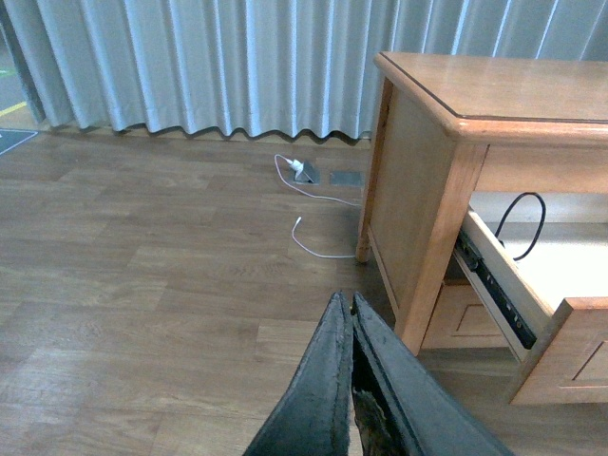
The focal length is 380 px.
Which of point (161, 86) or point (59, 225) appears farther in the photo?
point (161, 86)

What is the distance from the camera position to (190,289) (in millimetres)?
914

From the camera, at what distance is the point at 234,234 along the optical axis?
3.636ft

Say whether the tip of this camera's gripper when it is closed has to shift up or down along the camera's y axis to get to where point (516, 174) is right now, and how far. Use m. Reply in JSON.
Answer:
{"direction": "up", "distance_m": 0.089}

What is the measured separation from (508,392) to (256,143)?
1.487 meters

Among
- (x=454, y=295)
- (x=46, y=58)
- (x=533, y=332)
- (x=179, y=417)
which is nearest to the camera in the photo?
(x=533, y=332)

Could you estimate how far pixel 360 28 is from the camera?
4.713 ft

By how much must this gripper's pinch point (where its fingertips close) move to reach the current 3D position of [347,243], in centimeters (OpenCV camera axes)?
(11.4, 1.1, 98.6)

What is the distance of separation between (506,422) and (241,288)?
604mm

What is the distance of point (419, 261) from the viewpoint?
0.536 metres

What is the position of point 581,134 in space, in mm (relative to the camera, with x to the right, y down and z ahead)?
(302, -107, 407)

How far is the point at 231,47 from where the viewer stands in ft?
4.879

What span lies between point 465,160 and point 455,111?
0.056 m

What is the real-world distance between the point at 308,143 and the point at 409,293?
1.257 m

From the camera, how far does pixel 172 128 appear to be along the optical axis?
1738mm

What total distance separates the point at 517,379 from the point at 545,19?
5.121 ft

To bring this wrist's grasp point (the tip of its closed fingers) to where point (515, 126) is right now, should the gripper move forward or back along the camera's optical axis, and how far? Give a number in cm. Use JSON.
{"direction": "forward", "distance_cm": 30.0}

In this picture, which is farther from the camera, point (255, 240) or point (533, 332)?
point (255, 240)

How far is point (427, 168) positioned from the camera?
0.509 m

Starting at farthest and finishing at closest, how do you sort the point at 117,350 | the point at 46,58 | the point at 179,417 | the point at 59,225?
the point at 46,58 > the point at 59,225 > the point at 117,350 > the point at 179,417

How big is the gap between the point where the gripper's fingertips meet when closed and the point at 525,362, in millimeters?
346

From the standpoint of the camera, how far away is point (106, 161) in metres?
1.491

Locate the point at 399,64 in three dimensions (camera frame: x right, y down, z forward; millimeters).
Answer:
(163, -288, 641)

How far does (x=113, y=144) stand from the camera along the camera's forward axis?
1.632 m

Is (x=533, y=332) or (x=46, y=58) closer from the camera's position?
(x=533, y=332)

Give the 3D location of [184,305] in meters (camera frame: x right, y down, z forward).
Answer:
(-0.273, 0.165, 0.869)

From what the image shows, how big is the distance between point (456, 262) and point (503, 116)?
0.704 ft
